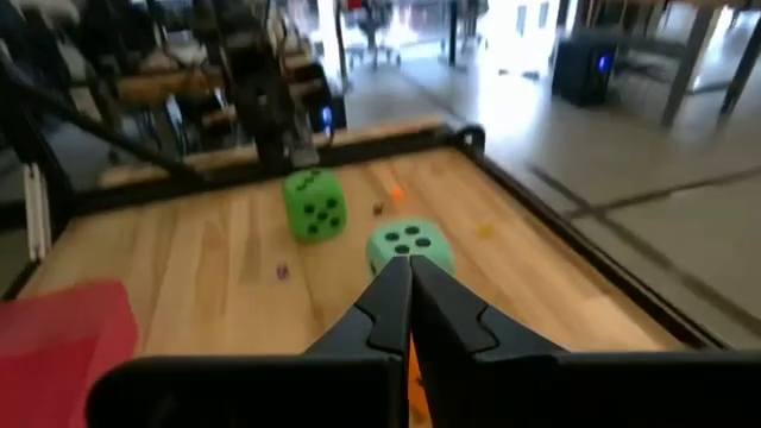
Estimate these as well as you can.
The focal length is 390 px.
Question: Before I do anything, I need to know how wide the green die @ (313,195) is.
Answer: 8.0 cm

